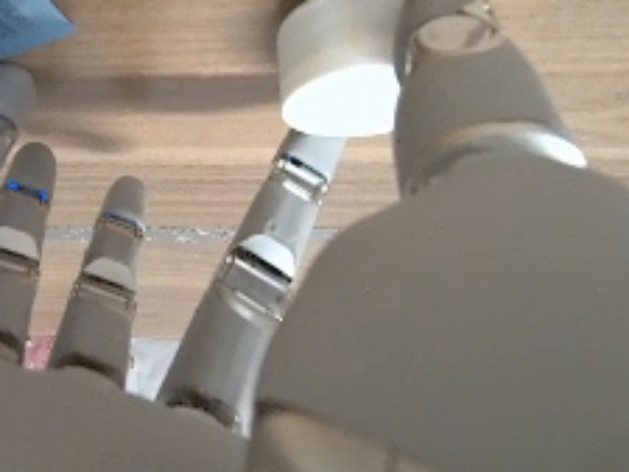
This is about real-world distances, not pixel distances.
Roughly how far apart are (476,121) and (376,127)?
0.215 ft

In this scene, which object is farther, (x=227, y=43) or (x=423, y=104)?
(x=227, y=43)

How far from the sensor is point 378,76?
140mm

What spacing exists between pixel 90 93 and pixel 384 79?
0.280ft

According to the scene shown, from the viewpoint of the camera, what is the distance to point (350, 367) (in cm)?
5.0

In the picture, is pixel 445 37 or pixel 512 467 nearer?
pixel 512 467

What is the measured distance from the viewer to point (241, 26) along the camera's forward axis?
0.15 m

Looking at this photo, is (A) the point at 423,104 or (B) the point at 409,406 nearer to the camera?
(B) the point at 409,406

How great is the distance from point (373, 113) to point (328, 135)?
13 mm

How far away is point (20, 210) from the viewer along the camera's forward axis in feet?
0.48

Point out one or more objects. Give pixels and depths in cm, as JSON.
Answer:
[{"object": "white cap", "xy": [336, 60], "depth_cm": 13.7}]

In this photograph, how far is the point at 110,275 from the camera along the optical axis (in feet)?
0.49

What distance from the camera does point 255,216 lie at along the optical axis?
15.0 centimetres

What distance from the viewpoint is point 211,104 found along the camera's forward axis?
0.606 feet

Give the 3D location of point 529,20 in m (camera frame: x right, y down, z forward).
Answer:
(0.047, -0.047, 0.166)

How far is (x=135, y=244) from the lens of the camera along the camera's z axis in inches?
6.35

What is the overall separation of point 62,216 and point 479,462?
242 millimetres

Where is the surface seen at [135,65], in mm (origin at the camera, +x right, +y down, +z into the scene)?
(-49, -43, 163)
